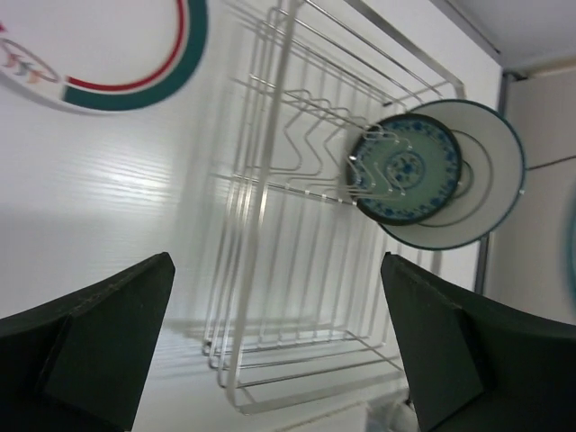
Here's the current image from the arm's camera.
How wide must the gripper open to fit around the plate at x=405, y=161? 14.4 centimeters
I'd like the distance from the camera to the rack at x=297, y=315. 47.1 centimeters
